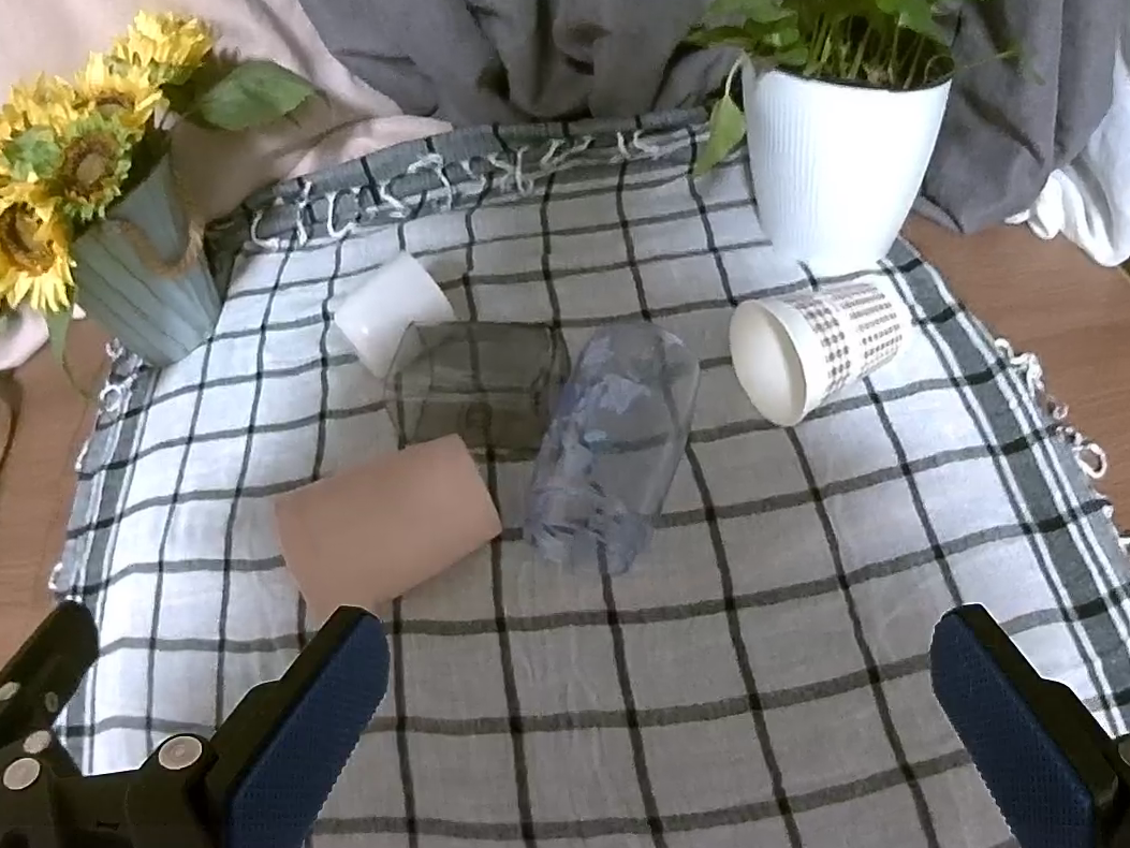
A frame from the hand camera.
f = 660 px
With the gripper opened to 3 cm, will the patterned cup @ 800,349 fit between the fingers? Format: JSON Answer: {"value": false}
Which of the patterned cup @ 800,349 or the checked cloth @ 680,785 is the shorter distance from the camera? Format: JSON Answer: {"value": "checked cloth"}
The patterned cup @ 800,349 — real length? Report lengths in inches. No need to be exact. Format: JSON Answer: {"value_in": 4}
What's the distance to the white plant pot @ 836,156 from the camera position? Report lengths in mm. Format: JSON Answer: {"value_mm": 378}
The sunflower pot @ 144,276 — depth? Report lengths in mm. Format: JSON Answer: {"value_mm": 385}
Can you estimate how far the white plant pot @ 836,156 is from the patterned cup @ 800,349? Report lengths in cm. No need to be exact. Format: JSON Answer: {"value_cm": 14}
